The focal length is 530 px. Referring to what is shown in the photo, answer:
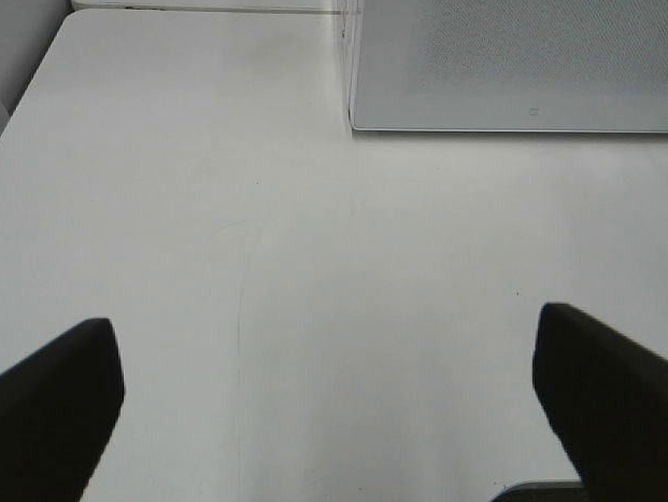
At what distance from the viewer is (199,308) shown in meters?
0.412

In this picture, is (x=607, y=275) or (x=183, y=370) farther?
(x=607, y=275)

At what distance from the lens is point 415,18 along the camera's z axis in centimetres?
44.2

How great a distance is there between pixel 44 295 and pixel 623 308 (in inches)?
17.77

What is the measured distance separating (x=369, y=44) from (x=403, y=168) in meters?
0.120

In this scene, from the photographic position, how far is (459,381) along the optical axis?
38.3 centimetres

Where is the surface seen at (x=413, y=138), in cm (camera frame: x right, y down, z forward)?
(8.2, -11.6, 54.2)

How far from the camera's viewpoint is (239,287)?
1.394ft

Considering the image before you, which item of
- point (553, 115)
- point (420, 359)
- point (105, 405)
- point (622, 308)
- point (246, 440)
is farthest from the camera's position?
point (553, 115)

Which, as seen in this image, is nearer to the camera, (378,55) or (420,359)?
(420,359)

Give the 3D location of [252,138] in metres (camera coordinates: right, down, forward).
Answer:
(-0.083, -0.114, 0.536)

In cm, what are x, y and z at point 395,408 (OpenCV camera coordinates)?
(4.2, 10.8, 36.9)

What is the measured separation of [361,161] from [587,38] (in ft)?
0.734

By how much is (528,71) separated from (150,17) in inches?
18.65

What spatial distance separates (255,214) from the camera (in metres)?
0.473

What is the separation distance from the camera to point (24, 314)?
405mm

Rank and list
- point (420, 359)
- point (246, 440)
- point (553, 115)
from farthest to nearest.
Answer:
point (553, 115) → point (420, 359) → point (246, 440)

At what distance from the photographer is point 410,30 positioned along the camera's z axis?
1.480 ft

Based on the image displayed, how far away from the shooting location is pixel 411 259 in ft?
1.467

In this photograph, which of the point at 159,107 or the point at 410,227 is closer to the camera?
the point at 410,227

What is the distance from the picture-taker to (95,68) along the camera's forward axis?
60.2 centimetres

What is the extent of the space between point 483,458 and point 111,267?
1.027 ft

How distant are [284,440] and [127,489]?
0.324ft
